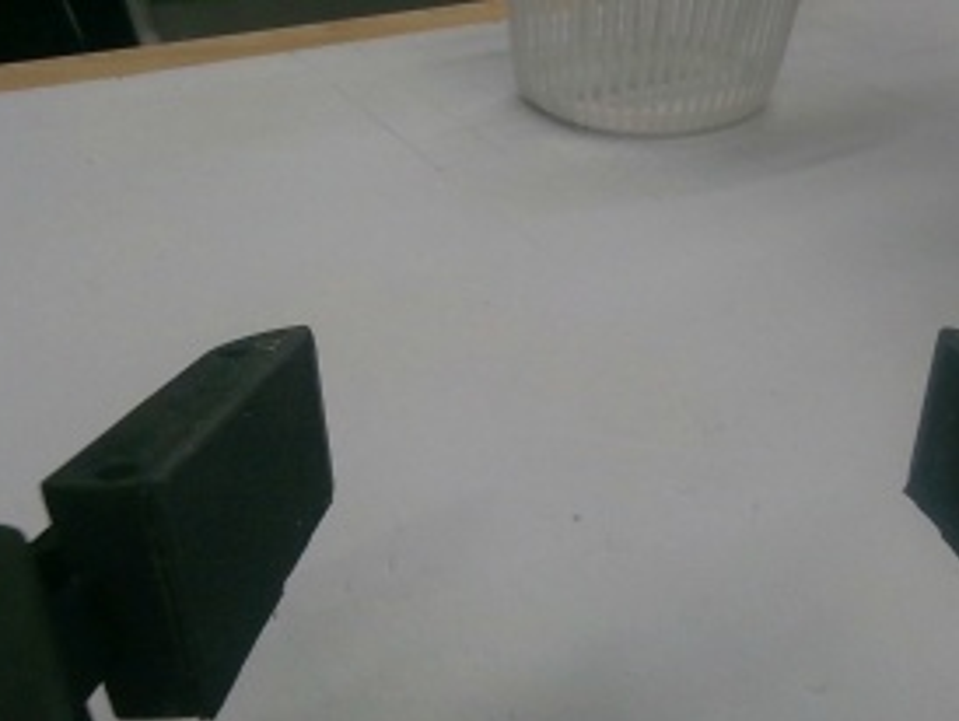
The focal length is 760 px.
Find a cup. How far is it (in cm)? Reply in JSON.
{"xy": [652, 57], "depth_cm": 30.4}
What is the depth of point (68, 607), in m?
0.068
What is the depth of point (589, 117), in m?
0.325
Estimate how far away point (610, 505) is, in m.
0.180
